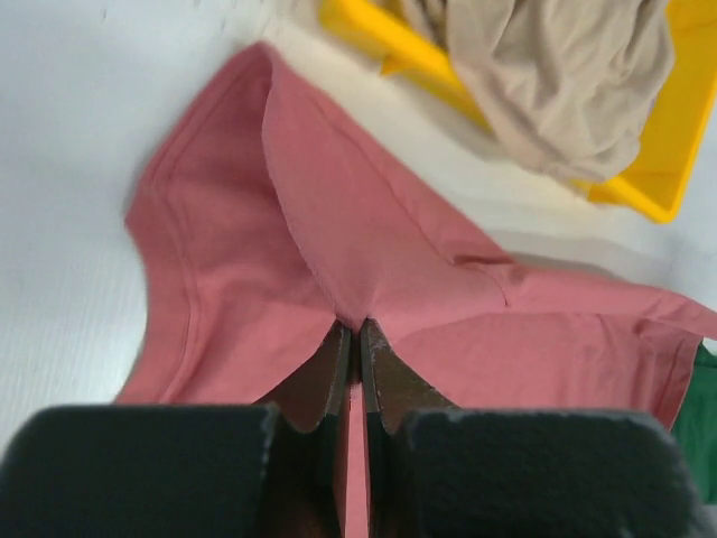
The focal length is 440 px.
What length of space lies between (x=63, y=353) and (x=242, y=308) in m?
0.10

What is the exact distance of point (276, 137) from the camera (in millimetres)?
230

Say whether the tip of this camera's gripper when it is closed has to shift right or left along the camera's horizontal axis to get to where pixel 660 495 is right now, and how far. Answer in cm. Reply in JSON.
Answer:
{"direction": "right", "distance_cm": 2.3}

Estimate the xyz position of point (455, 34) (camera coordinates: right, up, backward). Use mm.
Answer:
(56, 136, -243)

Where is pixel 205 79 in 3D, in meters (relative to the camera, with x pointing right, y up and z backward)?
(-0.084, 0.111, -0.245)

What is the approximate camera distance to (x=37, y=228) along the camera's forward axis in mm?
221

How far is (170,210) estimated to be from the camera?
0.24 meters

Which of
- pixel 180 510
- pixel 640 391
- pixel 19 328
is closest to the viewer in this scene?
pixel 180 510

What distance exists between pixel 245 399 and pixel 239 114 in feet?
0.56

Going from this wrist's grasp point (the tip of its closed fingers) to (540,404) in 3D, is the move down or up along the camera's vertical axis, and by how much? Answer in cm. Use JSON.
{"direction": "down", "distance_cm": 10.5}

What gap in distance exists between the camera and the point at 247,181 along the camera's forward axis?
0.26m

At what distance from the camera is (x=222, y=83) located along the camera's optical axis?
0.806ft

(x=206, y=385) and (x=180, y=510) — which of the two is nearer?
(x=180, y=510)

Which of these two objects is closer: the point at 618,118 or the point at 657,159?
the point at 618,118

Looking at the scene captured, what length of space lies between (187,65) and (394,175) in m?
0.14

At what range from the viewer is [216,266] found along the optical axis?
259mm

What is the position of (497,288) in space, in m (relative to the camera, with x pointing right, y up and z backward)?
(0.104, -0.008, -0.321)

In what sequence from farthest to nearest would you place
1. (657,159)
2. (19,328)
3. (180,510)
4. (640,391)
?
(640,391), (657,159), (19,328), (180,510)

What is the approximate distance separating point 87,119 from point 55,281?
86 millimetres

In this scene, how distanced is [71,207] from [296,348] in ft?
0.49

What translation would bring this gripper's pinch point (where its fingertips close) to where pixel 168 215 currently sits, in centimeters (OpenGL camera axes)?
(-10.3, 5.2, -9.5)

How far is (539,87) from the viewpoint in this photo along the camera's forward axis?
0.25m

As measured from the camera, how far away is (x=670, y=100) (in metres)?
0.41

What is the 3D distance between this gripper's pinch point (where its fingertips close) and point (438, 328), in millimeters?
206

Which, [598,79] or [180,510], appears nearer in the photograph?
[180,510]

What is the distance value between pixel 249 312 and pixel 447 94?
0.648 feet

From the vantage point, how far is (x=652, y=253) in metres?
0.49
